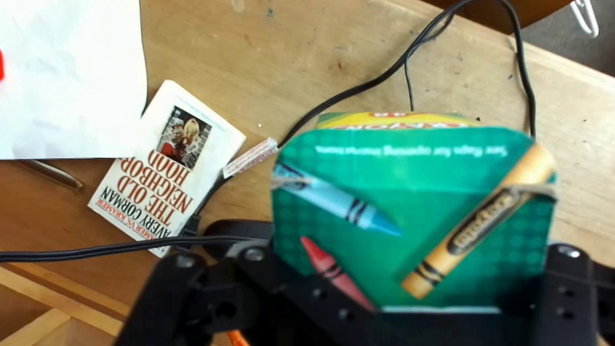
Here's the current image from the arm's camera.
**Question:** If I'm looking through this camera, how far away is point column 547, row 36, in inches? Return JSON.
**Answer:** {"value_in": 44.4}

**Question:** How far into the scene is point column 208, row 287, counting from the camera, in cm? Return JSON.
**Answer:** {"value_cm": 10.8}

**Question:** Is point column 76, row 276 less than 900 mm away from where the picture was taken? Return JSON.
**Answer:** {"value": true}

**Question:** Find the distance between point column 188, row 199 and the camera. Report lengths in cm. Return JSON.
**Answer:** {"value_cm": 45.9}

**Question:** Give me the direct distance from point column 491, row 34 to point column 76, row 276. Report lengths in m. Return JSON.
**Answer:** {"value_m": 0.563}

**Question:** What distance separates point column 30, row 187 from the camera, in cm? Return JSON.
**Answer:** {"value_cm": 50.5}

